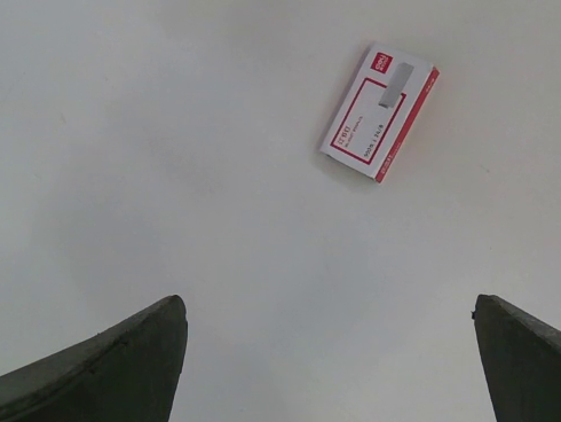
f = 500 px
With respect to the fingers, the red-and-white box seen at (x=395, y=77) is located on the right.
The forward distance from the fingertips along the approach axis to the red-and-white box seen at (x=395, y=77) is 0.164 meters.
